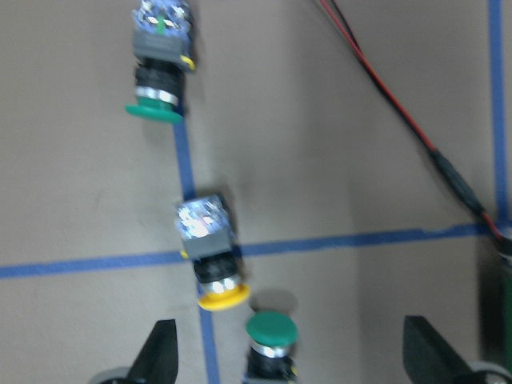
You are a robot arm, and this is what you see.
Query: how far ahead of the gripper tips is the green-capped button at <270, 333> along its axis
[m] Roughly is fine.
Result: 0.10
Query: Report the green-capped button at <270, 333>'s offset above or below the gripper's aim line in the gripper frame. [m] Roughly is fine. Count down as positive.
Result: 0.05
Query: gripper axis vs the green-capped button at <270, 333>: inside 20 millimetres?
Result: no
